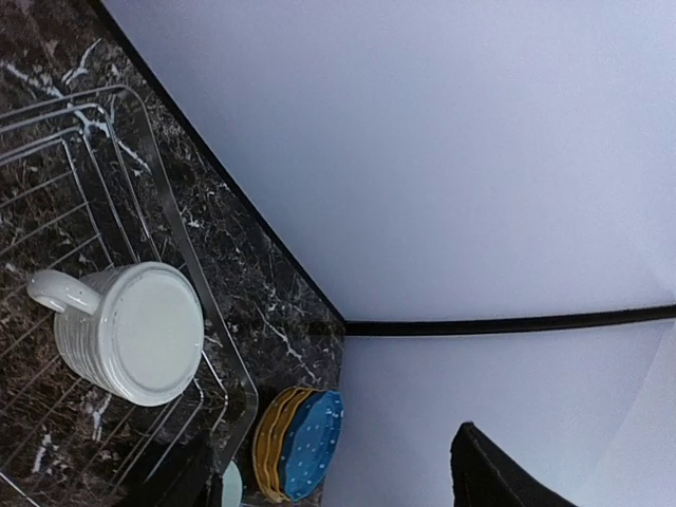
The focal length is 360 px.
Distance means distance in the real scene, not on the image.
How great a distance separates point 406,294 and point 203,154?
0.53m

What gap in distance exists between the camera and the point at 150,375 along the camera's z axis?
215mm

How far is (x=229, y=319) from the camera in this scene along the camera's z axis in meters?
0.48

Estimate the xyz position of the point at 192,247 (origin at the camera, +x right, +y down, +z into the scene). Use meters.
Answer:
(-0.166, -0.009, 0.420)

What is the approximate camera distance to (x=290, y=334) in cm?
64.1

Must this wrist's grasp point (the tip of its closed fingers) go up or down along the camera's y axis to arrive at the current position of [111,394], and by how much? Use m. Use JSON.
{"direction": "down", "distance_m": 0.080}

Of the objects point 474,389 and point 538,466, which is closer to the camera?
point 538,466

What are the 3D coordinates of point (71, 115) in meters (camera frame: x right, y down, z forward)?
(-0.235, -0.127, 0.256)

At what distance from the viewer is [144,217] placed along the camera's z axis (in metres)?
0.35

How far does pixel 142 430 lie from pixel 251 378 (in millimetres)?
219

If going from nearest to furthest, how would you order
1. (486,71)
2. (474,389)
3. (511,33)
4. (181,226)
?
1. (511,33)
2. (486,71)
3. (181,226)
4. (474,389)

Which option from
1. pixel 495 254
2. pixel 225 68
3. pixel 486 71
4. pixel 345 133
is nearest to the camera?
pixel 486 71

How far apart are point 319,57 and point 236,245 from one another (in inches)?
11.05

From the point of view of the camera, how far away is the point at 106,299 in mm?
193

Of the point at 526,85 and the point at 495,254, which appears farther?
the point at 495,254

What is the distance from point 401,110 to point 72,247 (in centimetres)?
37.2

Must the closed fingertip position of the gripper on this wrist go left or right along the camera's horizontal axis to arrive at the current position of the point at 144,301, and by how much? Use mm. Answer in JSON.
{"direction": "left", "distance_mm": 125}

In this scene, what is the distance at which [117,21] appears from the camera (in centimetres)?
29.8

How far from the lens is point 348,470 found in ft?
2.60

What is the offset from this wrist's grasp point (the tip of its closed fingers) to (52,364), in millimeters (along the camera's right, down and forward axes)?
(-234, 38, 140)

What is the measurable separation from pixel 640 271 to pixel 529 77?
0.59 meters

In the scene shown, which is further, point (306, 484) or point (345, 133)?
point (306, 484)

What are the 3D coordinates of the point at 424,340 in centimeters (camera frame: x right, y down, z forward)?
(25.3, 22.8, 92.6)

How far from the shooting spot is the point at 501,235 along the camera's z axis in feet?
1.86

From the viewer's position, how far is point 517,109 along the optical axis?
0.36m

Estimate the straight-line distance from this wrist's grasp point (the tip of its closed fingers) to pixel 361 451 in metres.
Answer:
0.84

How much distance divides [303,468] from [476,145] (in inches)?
21.61
